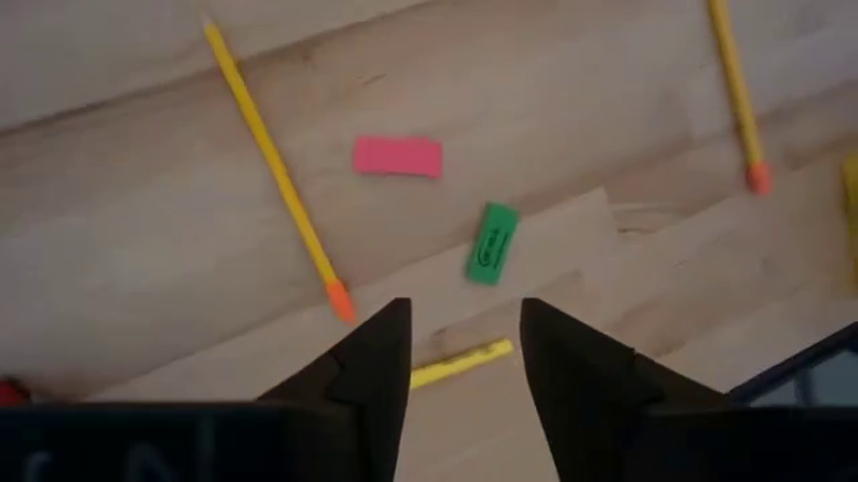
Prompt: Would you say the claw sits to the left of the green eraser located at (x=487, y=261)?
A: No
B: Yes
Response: B

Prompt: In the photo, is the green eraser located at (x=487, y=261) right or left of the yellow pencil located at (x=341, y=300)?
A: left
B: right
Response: B

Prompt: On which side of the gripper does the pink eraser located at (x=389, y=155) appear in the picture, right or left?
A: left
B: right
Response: A

